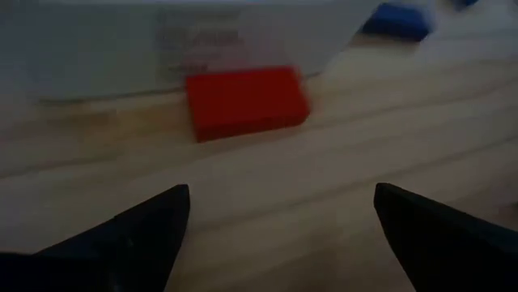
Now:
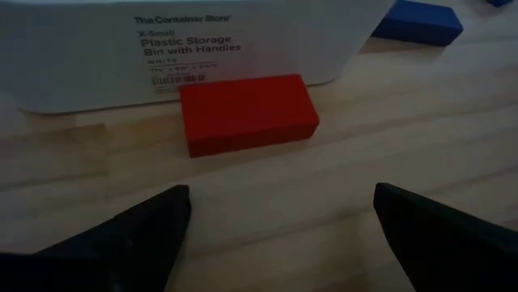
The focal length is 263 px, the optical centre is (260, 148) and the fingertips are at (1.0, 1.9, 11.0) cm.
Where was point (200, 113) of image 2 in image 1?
[205, 102]
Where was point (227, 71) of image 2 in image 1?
[229, 62]
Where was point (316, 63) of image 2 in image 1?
[306, 58]
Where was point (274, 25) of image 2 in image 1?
[274, 24]
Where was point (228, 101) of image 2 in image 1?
[230, 90]
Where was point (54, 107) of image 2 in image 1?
[68, 95]
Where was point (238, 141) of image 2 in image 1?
[239, 127]
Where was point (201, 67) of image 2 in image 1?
[206, 58]
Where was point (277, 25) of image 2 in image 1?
[276, 24]
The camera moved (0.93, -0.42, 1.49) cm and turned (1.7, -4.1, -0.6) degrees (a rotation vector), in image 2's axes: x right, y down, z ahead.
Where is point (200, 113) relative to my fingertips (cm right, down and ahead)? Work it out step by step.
Same point in image 1: (205, 102)
Lens distortion: small
Without the rotation = (205, 102) rotated by (-1.7, 4.1, 0.6) degrees = (225, 110)
Disparity in x = 225 - 200 = 25 px
Pixels from centre = 225 - 260 = -35 px
Depth = (focal length * move right - pixels from centre * move ahead) / disparity = (263 * 0.93 - (-35) * 1.49) / 25 = (244.59 - (-52.15)) / 25 = 296.74 / 25 = 11.9 cm
Right of the camera = (x - centre x) * depth / focal length = (200 - 260) * 11.9 / 263 = -2.7 cm
Down from the camera = (y - centre y) * depth / focal length = (113 - 148) * 11.9 / 263 = -1.6 cm
From the fingertips = (right, down, depth) - fingertips = (-2.7, -1.6, 11.9) - (1.0, 1.9, 11.0) = (-3.7, -3.5, 0.9) cm
Would closing now pinch that exact spot? no
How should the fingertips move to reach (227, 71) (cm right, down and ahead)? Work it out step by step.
Same point in image 1: (229, 62)
Lens distortion: small
Without the rotation = (229, 62) rotated by (-1.7, 4.1, 0.6) degrees = (249, 71)
Disparity in x = 249 - 227 = 22 px
Pixels from centre = 249 - 260 = -11 px
Depth = (focal length * move right - pixels from centre * move ahead) / disparity = (263 * 0.93 - (-11) * 1.49) / 22 = (244.59 - (-16.39)) / 22 = 260.98 / 22 = 11.9 cm
Right of the camera = (x - centre x) * depth / focal length = (227 - 260) * 11.9 / 263 = -1.5 cm
Down from the camera = (y - centre y) * depth / focal length = (71 - 148) * 11.9 / 263 = -3.5 cm
From the fingertips = (right, down, depth) - fingertips = (-1.5, -3.5, 11.9) - (1.0, 1.9, 11.0) = (-2.5, -5.4, 0.9) cm
Would closing now pinch that exact spot? no
